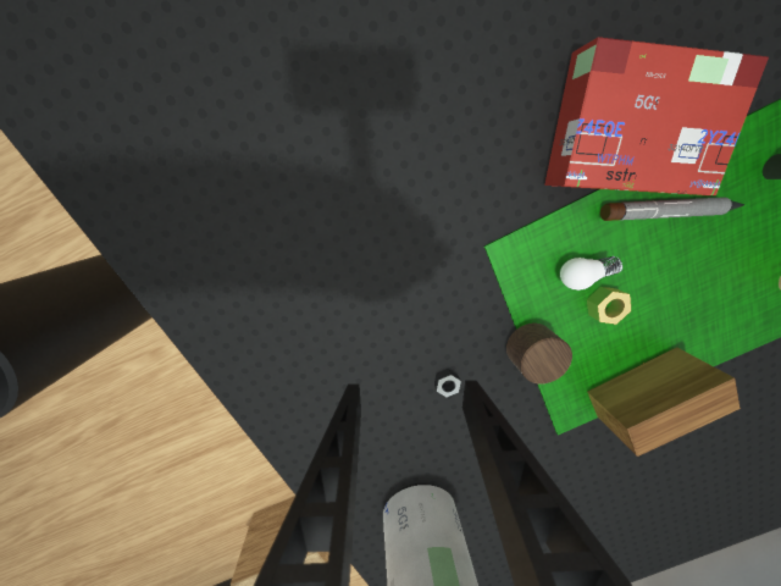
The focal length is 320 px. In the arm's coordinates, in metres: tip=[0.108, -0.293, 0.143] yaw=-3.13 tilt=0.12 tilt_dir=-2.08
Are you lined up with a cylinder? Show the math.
Cylinder: at (538, 353)
Spot straight below the gripper: (387, 290)
Error right in the image ≈ 0.112 m
Error up in the image ≈ -0.045 m
Image right, in the arm's axes = (cos(yaw), sin(yaw)) = (cos(-3.13), sin(-3.13)) = (-1.000, -0.012)
Image up, in the arm's axes = (-sin(yaw), cos(yaw)) = (0.012, -1.000)
Move = error right · image right + error up · image up = 0.112 · (-1.000, -0.012) + (-0.045) · (0.012, -1.000) = (-0.113, 0.044) m
Target = tip + move = (0.108, -0.293) + (-0.113, 0.044) = (-0.005, -0.249) m
Distance to move = √((-0.113)² + 0.044²) = 0.121 m
Lined up (within 0.02 m)? 0.121 ≥ 0.02, so no
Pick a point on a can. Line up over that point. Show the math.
Can: at (425, 540)
Spot straight below the gripper: (387, 290)
Error right in the image ≈ 0.024 m
Error up in the image ≈ -0.202 m
Image right, in the arm's axes = (cos(yaw), sin(yaw)) = (cos(-3.13), sin(-3.13)) = (-1.000, -0.012)
Image up, in the arm's axes = (-sin(yaw), cos(yaw)) = (0.012, -1.000)
Move = error right · image right + error up · image up = 0.024 · (-1.000, -0.012) + (-0.202) · (0.012, -1.000) = (-0.026, 0.202) m
Target = tip + move = (0.108, -0.293) + (-0.026, 0.202) = (0.082, -0.091) m
Distance to move = √((-0.026)² + 0.202²) = 0.204 m
Lined up before the move (within 0.02 m)? 0.204 ≥ 0.02, so no
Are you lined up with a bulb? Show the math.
Bulb: at (588, 271)
Spot straight below the gripper: (387, 290)
Error right in the image ≈ 0.143 m
Error up in the image ≈ 0.016 m
Image right, in the arm's axes = (cos(yaw), sin(yaw)) = (cos(-3.13), sin(-3.13)) = (-1.000, -0.012)
Image up, in the arm's axes = (-sin(yaw), cos(yaw)) = (0.012, -1.000)
Move = error right · image right + error up · image up = 0.143 · (-1.000, -0.012) + 0.016 · (0.012, -1.000) = (-0.143, -0.018) m
Target = tip + move = (0.108, -0.293) + (-0.143, -0.018) = (-0.035, -0.311) m
Distance to move = √((-0.143)² + (-0.018)²) = 0.144 m
Lined up (within 0.02 m)? 0.144 ≥ 0.02, so no
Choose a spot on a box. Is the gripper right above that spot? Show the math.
Box: at (651, 116)
Spot straight below the gripper: (387, 290)
Error right in the image ≈ 0.162 m
Error up in the image ≈ 0.113 m
Image right, in the arm's axes = (cos(yaw), sin(yaw)) = (cos(-3.13), sin(-3.13)) = (-1.000, -0.012)
Image up, in the arm's axes = (-sin(yaw), cos(yaw)) = (0.012, -1.000)
Move = error right · image right + error up · image up = 0.162 · (-1.000, -0.012) + 0.113 · (0.012, -1.000) = (-0.161, -0.115) m
Target = tip + move = (0.108, -0.293) + (-0.161, -0.115) = (-0.053, -0.408) m
Distance to move = √((-0.161)² + (-0.115)²) = 0.198 m
Lined up (within 0.02 m)? 0.198 ≥ 0.02, so no
